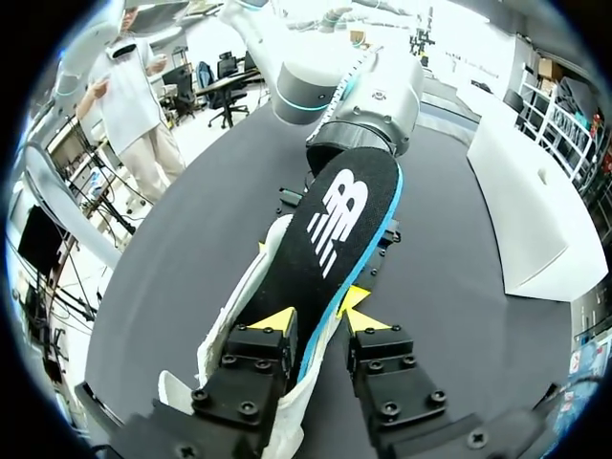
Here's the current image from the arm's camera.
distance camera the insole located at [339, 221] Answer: Approx. 100 mm
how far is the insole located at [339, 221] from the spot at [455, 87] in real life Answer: Approx. 2138 mm
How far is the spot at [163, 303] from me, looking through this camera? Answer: Approx. 209 mm
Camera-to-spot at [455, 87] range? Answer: Approx. 1161 mm
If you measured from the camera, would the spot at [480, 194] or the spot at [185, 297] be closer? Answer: The spot at [185, 297]
